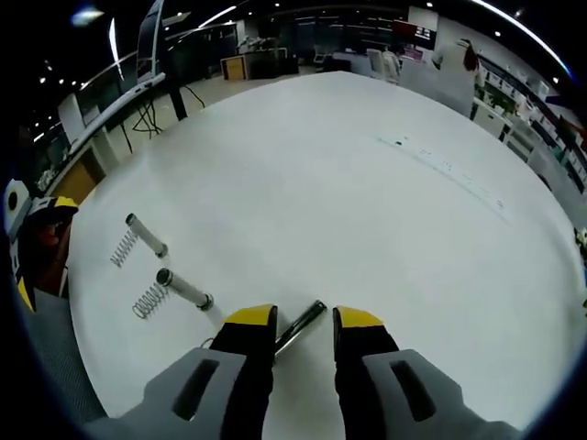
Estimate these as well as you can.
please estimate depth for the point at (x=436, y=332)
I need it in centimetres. 11.6
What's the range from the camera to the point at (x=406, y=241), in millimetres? 171
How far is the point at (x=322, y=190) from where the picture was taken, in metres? 0.213
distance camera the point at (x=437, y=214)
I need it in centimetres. 19.0
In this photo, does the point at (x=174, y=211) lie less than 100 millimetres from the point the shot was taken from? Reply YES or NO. NO.
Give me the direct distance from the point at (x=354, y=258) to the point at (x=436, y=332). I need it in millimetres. 103
